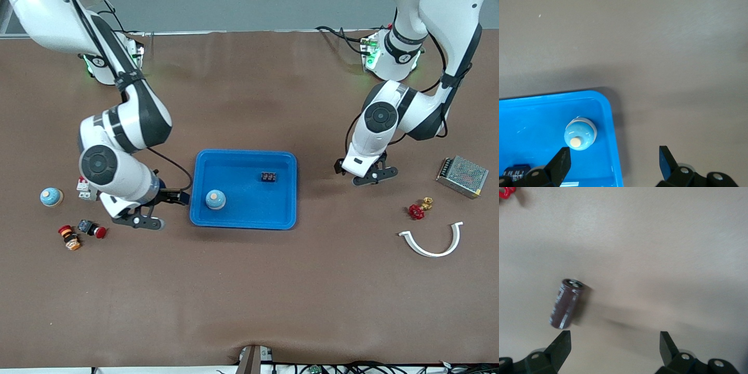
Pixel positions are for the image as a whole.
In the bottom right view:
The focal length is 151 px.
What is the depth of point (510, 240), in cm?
21.1
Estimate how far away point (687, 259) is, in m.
0.182
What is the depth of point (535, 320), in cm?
22.9
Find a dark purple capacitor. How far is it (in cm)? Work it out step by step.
Pixel: (567, 303)
Endpoints: (557, 328), (575, 280)
Size in the image = √((575 − 557)² + (328 − 280)²) = 51 px
Actual size ≈ 6.5 cm
Depth = focal length × actual size ÷ size in the image = 151 × 6.5 ÷ 51 = 19.2 cm
